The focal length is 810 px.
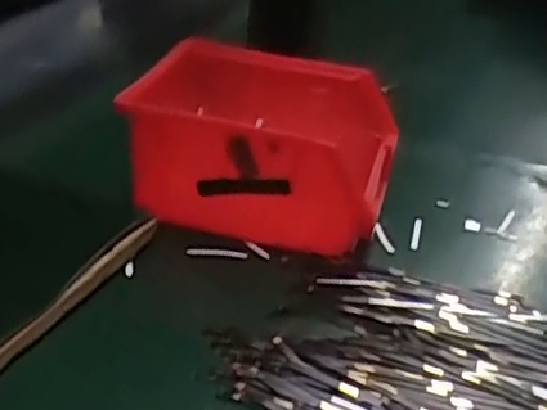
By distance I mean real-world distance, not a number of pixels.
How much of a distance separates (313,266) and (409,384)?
9.2 cm

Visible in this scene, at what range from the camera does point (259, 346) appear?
0.365 meters

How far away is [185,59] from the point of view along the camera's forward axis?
0.489m

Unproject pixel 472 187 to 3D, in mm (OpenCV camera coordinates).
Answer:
(126, -11, 515)

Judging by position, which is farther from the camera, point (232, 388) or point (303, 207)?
point (303, 207)

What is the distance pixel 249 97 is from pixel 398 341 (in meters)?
0.190

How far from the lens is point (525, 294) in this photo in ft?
1.372

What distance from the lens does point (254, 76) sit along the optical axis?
1.584 feet

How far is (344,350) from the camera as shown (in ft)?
1.207

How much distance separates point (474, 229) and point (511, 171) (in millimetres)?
83

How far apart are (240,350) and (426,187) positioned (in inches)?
7.82

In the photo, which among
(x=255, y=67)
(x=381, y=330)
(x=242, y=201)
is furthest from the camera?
(x=255, y=67)

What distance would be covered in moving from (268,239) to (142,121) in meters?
0.092

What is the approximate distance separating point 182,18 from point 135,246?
0.864 m

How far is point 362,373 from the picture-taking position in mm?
355

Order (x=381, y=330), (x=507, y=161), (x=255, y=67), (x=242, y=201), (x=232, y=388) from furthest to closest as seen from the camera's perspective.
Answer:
(x=507, y=161)
(x=255, y=67)
(x=242, y=201)
(x=381, y=330)
(x=232, y=388)

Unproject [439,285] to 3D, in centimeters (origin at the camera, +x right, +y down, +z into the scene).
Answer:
(8.6, 4.2, 41.9)

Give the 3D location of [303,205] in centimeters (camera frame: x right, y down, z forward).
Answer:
(1.5, 0.0, 41.5)

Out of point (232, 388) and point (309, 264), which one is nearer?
point (232, 388)

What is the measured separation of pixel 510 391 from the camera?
1.165ft

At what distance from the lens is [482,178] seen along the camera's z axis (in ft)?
1.726

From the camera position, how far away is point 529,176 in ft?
1.766

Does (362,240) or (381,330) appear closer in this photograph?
(381,330)
